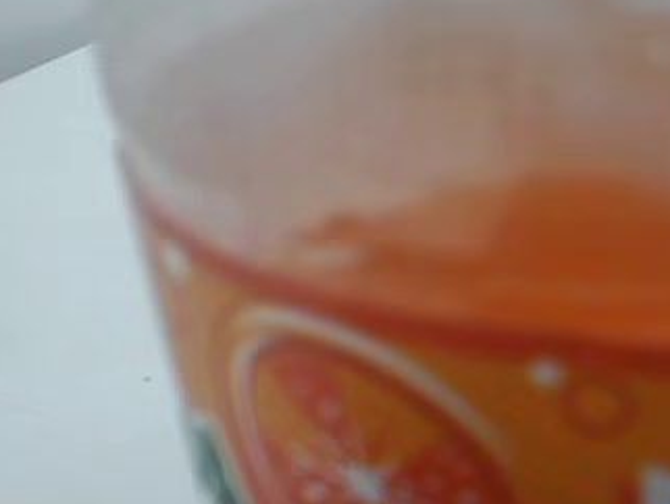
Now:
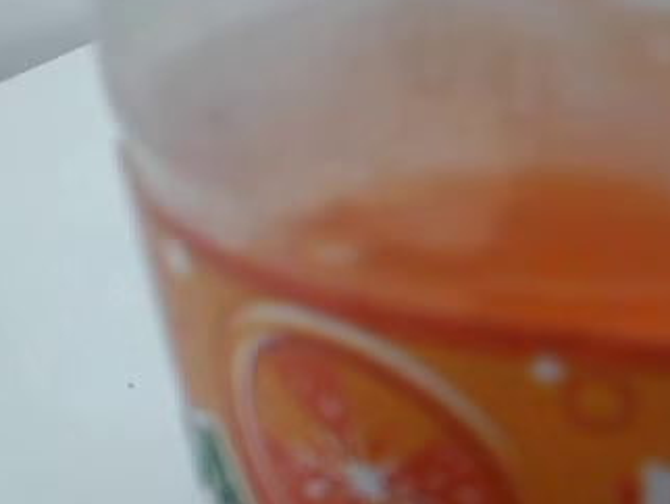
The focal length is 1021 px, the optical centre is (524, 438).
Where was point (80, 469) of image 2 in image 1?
[92, 463]
